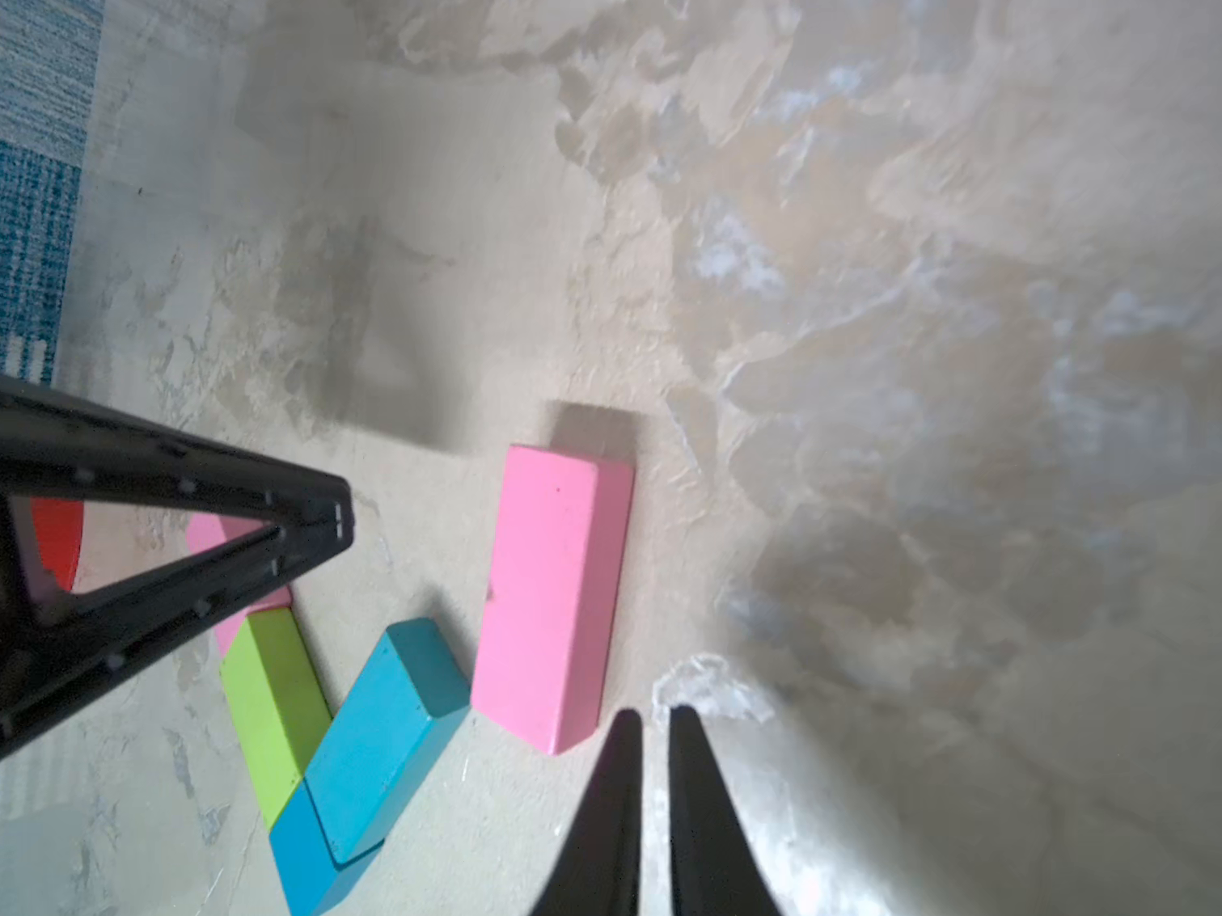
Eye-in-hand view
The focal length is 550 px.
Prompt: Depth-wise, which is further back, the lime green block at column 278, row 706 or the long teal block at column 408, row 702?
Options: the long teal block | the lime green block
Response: the lime green block

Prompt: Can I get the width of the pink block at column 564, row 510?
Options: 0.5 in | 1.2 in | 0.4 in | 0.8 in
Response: 1.2 in

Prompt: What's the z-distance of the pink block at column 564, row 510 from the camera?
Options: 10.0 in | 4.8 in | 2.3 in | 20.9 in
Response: 4.8 in

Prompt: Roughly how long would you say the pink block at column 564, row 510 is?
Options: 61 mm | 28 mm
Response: 61 mm

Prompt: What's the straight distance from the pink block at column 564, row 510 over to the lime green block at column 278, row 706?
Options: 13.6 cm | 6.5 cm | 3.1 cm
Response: 13.6 cm

